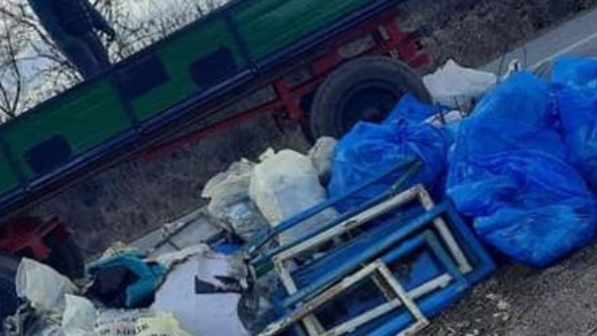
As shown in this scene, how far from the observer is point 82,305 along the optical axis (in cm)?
603

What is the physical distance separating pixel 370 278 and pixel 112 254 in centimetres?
224

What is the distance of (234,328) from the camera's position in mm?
5362

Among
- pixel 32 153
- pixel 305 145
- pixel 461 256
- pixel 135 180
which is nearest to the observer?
pixel 461 256

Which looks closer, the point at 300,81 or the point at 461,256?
the point at 461,256

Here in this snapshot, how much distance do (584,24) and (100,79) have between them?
8.25 meters

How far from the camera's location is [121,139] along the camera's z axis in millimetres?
7988

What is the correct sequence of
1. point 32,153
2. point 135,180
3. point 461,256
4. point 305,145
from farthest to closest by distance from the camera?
1. point 135,180
2. point 305,145
3. point 32,153
4. point 461,256

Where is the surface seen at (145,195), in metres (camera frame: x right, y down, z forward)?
(-2.44, 0.44, 15.08)

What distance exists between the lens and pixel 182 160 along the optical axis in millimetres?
15869

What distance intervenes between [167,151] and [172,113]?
1.46 ft

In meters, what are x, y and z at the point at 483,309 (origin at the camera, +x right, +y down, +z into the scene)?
(0.92, 0.72, 5.01)

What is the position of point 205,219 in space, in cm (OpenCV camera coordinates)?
(-72, 40, 730)

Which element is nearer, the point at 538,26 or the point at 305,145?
the point at 305,145

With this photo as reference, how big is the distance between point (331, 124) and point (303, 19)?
928 millimetres

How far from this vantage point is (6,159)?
25.7 ft

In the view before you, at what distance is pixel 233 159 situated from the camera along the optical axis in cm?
1451

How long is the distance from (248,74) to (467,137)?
2.95 m

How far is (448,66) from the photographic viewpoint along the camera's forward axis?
8.26 meters

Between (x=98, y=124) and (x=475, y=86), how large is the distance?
310 cm

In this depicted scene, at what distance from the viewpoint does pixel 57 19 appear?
27.3ft

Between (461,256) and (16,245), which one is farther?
(16,245)

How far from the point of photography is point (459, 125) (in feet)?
19.2
